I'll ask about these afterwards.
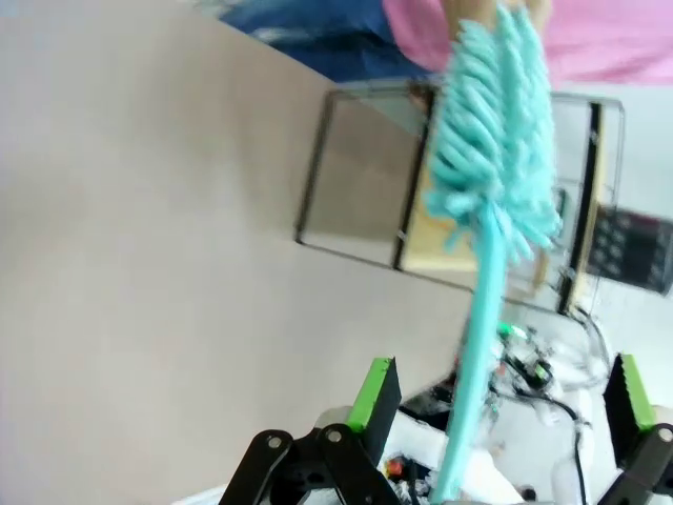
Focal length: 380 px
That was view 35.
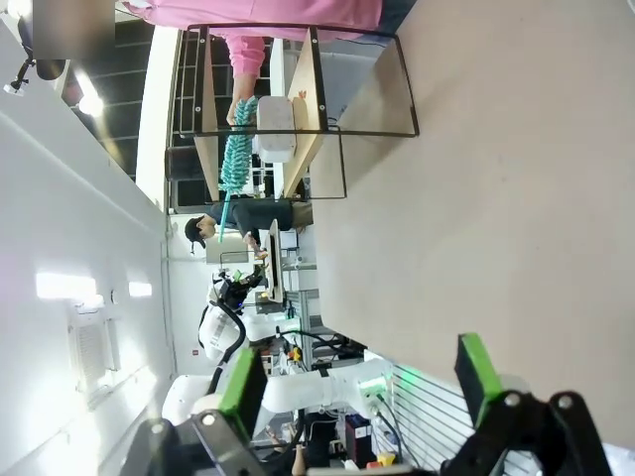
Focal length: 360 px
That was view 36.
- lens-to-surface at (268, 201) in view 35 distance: 21.5 in
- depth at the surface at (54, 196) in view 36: 91.7 in
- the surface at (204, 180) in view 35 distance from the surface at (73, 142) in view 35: 7.0 in
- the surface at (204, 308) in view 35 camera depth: 18.4 in
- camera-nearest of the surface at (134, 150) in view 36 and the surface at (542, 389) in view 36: the surface at (542, 389) in view 36
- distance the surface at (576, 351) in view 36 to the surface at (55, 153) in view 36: 124.0 in
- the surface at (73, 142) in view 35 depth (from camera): 10.0 in
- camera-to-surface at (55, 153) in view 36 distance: 89.6 in
